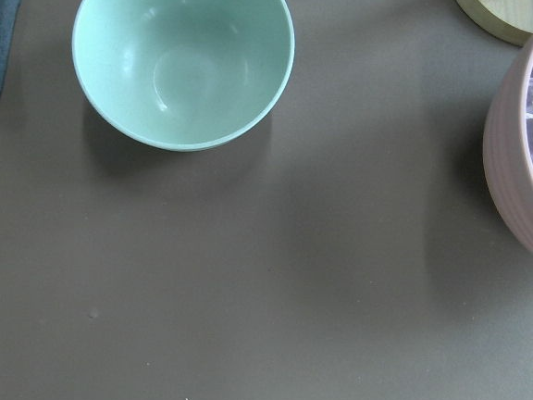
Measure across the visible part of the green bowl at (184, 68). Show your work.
True size ≈ 12.8 cm
Edges: (75, 71), (291, 71)
Size in the image = 291 − 75 = 216 px
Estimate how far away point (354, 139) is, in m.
0.313
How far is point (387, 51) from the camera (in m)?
0.321
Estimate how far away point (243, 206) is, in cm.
30.5
